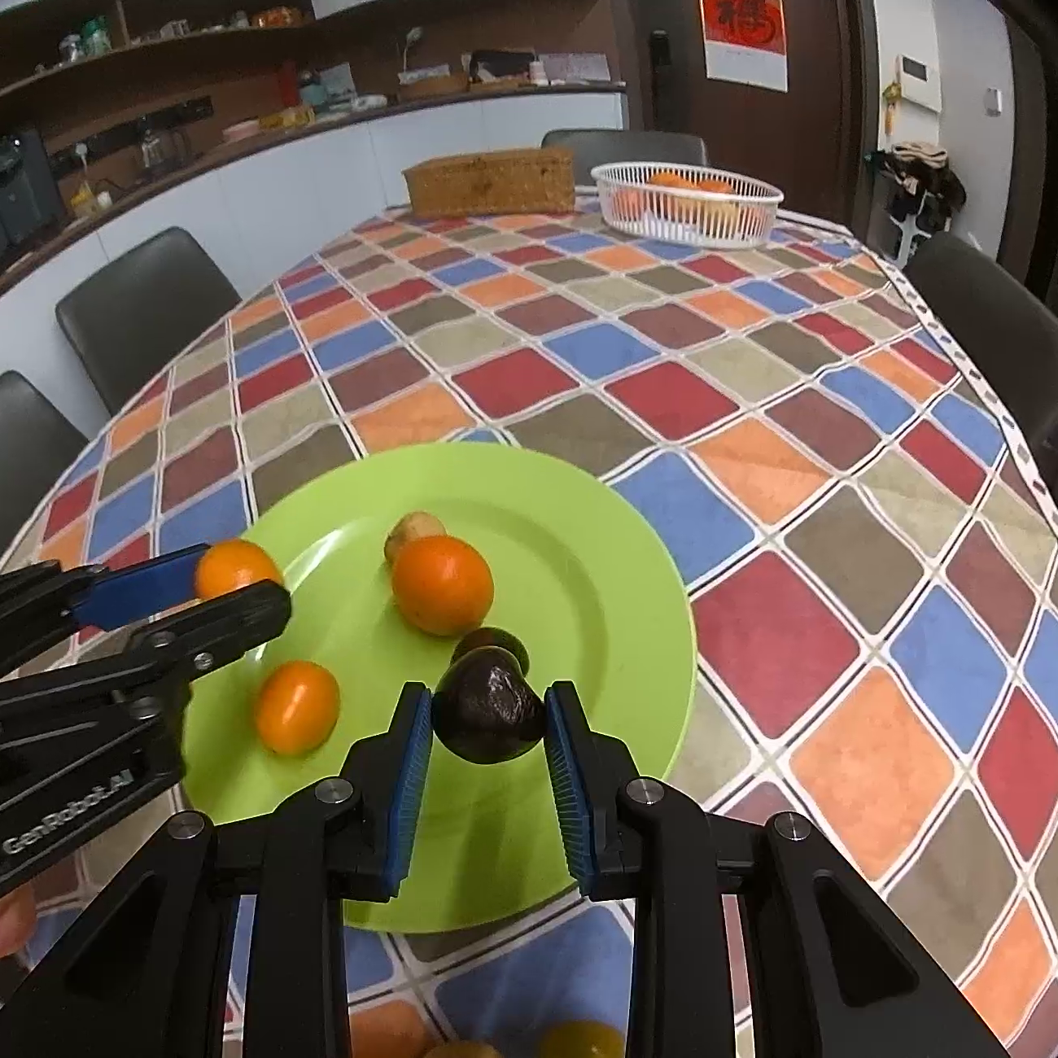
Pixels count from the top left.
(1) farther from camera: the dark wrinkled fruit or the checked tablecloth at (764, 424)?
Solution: the checked tablecloth
